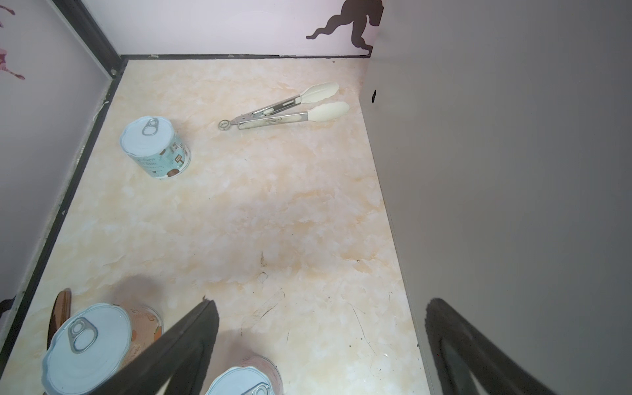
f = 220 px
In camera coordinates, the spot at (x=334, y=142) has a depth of 0.437 m.
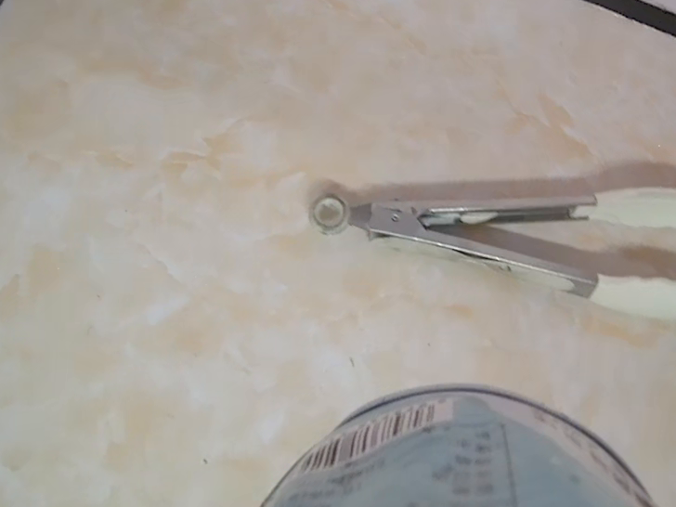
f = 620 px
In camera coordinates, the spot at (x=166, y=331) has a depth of 0.356 m.
